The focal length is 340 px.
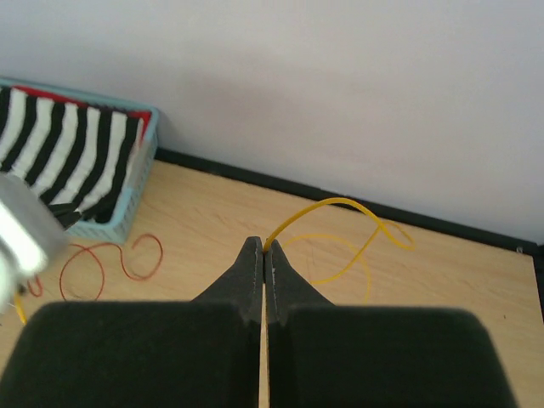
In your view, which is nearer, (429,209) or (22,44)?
(22,44)

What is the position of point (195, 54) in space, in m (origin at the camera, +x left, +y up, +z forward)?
(0.096, 0.186, 0.409)

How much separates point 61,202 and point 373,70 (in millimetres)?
429

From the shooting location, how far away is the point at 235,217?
1.759 ft

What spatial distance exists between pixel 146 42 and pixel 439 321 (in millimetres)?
462

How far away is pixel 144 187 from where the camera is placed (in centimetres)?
54.0

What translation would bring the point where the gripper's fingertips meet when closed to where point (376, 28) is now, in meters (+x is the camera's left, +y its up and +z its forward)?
(-0.109, 0.197, 0.184)

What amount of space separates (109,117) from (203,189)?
0.570 feet

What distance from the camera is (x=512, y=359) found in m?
0.49

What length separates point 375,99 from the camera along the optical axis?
0.41 metres

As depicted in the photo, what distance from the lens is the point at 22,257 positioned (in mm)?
121

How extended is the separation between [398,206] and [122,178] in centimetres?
46.4

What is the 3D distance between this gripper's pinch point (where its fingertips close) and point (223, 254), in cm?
36.8

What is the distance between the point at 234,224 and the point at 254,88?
209mm

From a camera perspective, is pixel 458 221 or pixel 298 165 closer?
pixel 298 165

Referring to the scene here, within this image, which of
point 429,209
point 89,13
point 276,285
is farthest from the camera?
point 429,209

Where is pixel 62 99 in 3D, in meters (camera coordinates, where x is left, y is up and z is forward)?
(0.318, 0.161, 0.497)

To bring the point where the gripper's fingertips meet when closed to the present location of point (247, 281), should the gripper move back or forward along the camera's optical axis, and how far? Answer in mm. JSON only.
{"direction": "back", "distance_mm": 57}

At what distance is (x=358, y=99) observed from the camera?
41.6cm

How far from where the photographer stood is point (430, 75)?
365 millimetres

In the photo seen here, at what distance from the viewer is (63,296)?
451 mm

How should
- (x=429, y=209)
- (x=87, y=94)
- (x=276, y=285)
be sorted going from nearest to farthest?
(x=276, y=285) → (x=87, y=94) → (x=429, y=209)

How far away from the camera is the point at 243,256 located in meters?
0.12

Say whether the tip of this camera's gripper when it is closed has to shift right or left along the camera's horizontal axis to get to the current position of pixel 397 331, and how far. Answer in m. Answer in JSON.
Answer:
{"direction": "right", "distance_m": 0.018}

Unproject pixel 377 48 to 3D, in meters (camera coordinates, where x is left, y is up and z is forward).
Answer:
(-0.110, 0.167, 0.351)

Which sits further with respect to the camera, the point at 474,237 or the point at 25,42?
the point at 474,237

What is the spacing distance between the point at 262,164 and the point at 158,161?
176 millimetres
